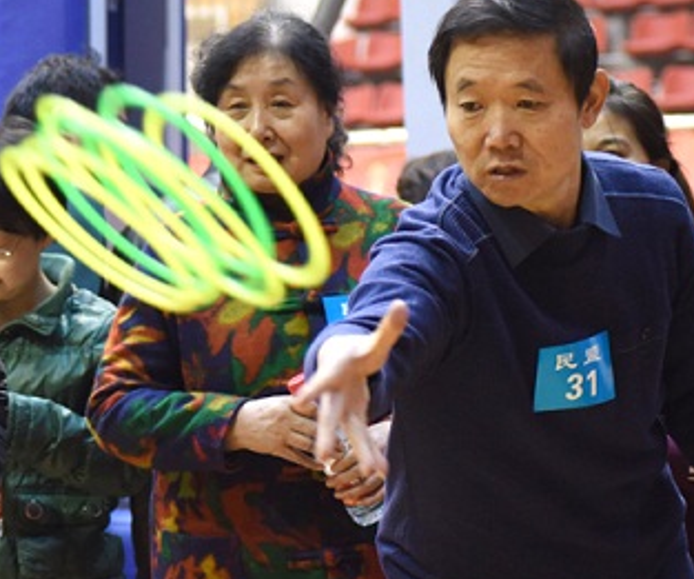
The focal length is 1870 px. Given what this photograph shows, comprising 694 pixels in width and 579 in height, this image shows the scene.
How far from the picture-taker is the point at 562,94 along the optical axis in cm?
265

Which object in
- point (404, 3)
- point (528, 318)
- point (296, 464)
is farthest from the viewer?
point (404, 3)

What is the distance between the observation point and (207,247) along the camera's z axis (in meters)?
2.64

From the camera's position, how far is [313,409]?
9.36ft

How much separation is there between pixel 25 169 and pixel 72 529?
702 millimetres

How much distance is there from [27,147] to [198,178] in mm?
626

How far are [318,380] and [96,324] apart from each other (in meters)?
1.58

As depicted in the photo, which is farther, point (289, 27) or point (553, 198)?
point (289, 27)

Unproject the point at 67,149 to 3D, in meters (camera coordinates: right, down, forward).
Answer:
(-0.44, -0.22, 2.92)

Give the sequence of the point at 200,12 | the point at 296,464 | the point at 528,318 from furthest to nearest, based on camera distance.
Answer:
the point at 200,12
the point at 296,464
the point at 528,318

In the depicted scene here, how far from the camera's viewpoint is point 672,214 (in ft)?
9.24

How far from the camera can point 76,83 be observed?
156 inches

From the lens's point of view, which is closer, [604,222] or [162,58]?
[604,222]

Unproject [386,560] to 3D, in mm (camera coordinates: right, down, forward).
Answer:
(58, 392, 2711)

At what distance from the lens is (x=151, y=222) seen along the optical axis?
273 cm

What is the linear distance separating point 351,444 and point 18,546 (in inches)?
57.4

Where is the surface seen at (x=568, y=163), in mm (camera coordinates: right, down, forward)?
(310, -176, 2657)

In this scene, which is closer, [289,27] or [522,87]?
[522,87]

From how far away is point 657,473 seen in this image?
273 cm

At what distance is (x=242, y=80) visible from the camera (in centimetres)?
318

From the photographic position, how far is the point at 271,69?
3172mm

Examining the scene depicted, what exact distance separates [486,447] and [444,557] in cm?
17

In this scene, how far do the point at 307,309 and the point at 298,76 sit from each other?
0.40 metres
